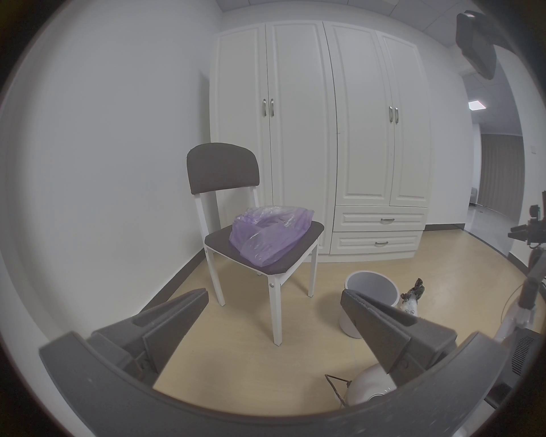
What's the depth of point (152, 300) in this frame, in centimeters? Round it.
Approx. 60 cm.

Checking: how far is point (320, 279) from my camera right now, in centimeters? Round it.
Approx. 89 cm.

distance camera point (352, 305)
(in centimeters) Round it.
Approx. 7 cm.

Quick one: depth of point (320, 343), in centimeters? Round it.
Approx. 49 cm.

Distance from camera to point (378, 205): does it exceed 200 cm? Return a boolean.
False

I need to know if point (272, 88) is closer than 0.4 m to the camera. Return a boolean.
False

